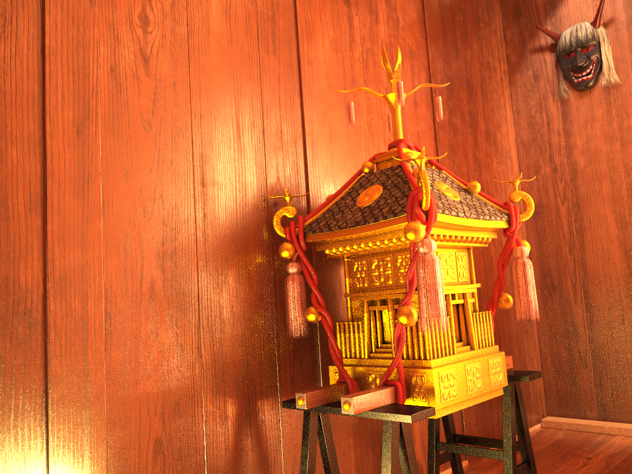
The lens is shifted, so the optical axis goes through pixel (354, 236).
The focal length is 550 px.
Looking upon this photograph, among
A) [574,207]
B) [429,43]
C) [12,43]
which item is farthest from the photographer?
[574,207]

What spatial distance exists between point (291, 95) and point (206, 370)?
3.07ft

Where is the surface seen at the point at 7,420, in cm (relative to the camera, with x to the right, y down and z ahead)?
(-72, 38, 113)

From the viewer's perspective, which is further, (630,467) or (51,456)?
(630,467)

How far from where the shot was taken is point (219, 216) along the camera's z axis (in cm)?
157

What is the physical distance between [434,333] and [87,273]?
82cm

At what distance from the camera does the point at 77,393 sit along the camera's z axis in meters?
1.22

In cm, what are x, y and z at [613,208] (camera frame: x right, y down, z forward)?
(129, -14, 271)

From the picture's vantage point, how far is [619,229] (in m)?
2.69

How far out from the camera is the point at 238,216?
5.32 feet

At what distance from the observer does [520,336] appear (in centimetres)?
281

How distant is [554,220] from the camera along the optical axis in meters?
2.91

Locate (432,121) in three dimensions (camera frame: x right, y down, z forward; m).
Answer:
(0.36, -0.52, 2.47)

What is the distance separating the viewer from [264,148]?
1.73 m

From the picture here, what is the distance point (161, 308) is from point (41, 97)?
0.57 m

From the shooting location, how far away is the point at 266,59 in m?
1.79

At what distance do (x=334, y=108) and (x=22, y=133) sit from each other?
41.5 inches

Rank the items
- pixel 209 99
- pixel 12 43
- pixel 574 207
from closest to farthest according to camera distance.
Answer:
pixel 12 43, pixel 209 99, pixel 574 207

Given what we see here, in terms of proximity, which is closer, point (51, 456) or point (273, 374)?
point (51, 456)

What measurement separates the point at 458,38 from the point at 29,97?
2087 millimetres

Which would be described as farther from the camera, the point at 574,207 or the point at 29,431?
the point at 574,207

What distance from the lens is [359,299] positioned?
159 centimetres

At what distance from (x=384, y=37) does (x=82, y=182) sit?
4.72 feet
